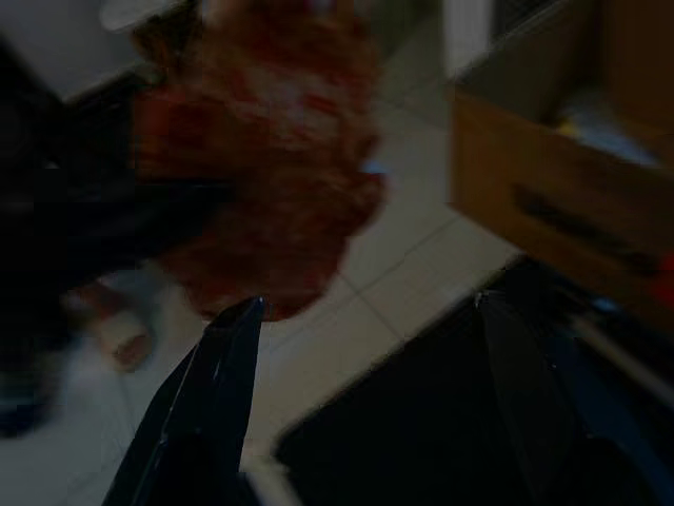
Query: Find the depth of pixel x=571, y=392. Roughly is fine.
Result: Approx. 71 millimetres.
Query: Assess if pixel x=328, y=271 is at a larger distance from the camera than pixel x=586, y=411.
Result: Yes.
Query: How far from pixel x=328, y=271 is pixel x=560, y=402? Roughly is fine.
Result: Approx. 159 millimetres.
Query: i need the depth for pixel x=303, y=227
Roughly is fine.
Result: Approx. 201 millimetres.
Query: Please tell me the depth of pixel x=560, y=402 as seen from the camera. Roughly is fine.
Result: Approx. 71 millimetres.
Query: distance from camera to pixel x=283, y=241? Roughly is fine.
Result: Approx. 200 millimetres.
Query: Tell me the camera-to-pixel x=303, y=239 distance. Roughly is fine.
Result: Approx. 205 millimetres.
